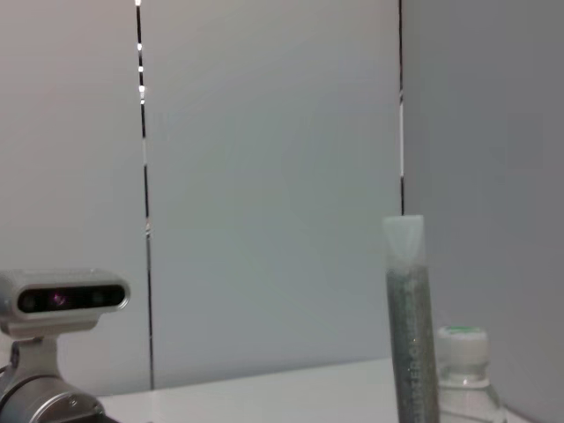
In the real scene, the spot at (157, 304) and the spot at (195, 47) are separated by 381 mm, point to point.
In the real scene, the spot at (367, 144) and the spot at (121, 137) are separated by 376 mm, point to point.
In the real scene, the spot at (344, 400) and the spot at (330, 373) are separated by 105 mm, point to point.
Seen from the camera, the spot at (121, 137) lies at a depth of 762 mm.
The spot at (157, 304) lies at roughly 788 mm from the camera.
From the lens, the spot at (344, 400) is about 707 mm away.
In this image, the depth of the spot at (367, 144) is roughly 853 mm.
